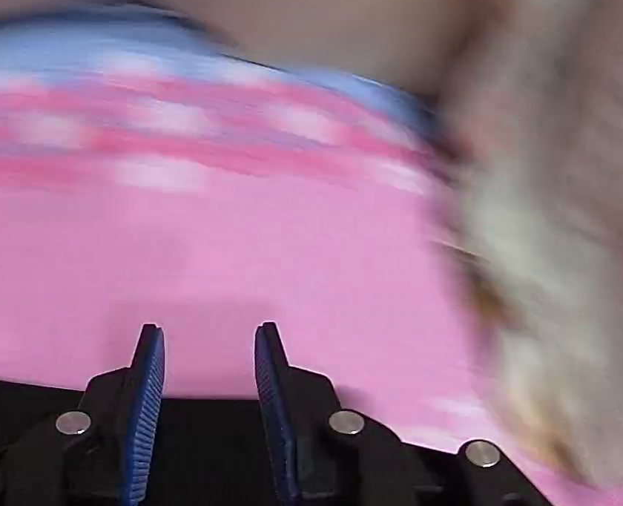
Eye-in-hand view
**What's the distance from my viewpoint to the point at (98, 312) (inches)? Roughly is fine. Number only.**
10

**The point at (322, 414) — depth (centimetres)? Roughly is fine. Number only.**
9

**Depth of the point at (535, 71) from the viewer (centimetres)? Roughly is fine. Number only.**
31

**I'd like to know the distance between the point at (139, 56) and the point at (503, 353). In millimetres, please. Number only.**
381

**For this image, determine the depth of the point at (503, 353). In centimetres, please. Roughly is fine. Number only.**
31

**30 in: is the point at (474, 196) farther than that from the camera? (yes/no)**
no

